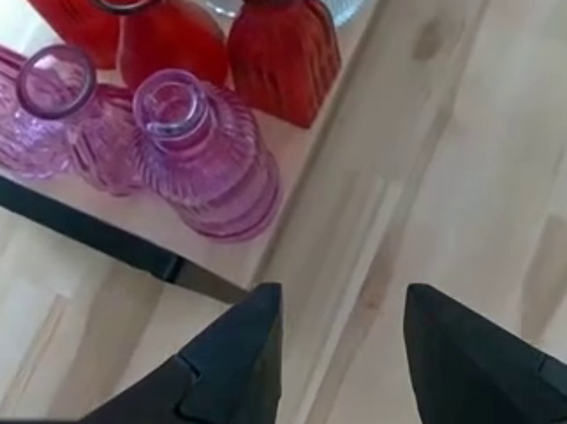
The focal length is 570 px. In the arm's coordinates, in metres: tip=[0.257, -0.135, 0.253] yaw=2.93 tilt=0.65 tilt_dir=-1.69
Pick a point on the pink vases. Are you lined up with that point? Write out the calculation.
Pink vases: pixel (201, 153)
Spot straight below the gripper: (347, 365)
Offset right in the image ≈ -0.061 m
Offset up in the image ≈ 0.083 m
Image right, in the arm's axes = (cos(yaw), sin(yaw)) = (cos(2.93), sin(2.93)) = (-0.978, 0.210)
Image up, in the arm's axes = (-sin(yaw), cos(yaw)) = (-0.210, -0.978)
Move = offset right · image right + offset up · image up = -0.061 · (-0.978, 0.210) + 0.083 · (-0.210, -0.978) = (0.042, -0.094) m
New position = tip + move = (0.257, -0.135) + (0.042, -0.094) = (0.299, -0.229) m
Length of the move = √(0.042² + (-0.094)²) = 0.103 m
Lined up (within 0.02 m)? 0.103 ≥ 0.02, so no
